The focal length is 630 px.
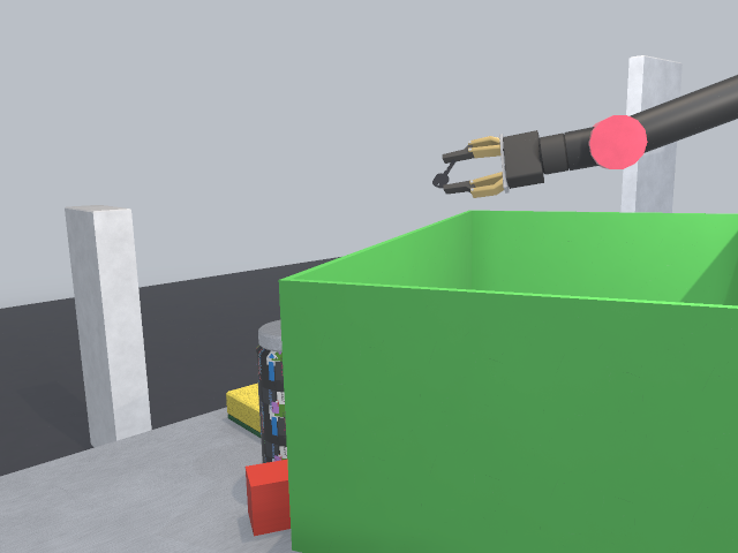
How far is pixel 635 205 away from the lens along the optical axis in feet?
5.927

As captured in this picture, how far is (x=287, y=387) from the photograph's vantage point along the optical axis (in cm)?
47.3

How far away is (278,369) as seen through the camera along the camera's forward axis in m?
0.563

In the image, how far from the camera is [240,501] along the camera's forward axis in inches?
22.56

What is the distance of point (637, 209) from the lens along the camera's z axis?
181.4cm

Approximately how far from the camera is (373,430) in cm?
45.2

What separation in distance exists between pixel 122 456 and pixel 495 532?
1.379 ft

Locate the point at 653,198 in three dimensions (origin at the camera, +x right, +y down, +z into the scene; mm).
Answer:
(854, -233, 1874)

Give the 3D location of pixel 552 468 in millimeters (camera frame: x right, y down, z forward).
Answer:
(120, 125, 406)

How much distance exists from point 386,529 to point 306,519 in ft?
0.222

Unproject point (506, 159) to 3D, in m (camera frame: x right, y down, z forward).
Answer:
(0.221, -0.188, 1.004)

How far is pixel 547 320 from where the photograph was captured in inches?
15.35

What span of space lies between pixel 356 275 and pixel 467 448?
0.206 m

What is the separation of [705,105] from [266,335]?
0.737 metres

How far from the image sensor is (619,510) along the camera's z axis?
0.394 metres

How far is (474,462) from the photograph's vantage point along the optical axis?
42.6 centimetres

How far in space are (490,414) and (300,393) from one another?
0.469 feet
